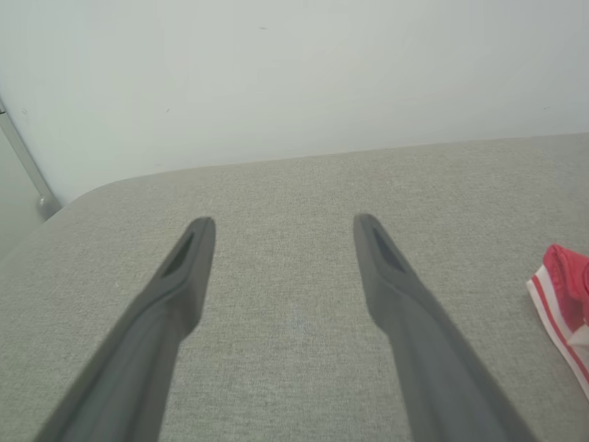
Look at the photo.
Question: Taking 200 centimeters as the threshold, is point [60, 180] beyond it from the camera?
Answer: nope

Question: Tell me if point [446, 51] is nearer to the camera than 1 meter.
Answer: yep

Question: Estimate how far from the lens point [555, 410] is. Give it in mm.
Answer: approx. 181 millimeters

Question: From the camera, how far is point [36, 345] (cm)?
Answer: approx. 27.1 centimeters

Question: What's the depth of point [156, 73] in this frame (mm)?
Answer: approx. 635 millimeters

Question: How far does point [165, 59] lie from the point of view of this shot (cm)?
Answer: approx. 61.8 centimeters

